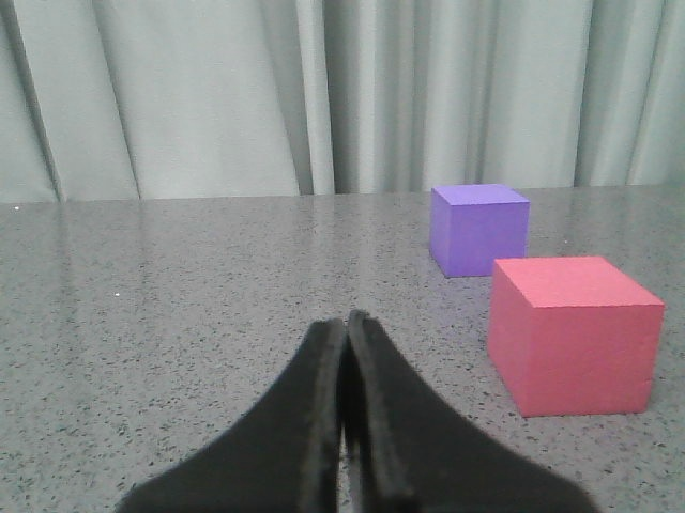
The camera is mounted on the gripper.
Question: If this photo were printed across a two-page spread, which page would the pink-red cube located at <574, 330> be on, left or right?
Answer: right

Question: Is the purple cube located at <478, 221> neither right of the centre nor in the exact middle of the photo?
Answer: no

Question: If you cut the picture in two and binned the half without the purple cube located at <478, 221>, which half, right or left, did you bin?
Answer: left

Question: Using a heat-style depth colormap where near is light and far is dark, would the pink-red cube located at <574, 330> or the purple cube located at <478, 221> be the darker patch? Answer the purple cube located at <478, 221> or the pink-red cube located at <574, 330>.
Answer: the purple cube

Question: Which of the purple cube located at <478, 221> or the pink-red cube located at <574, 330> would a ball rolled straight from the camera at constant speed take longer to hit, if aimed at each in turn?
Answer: the purple cube

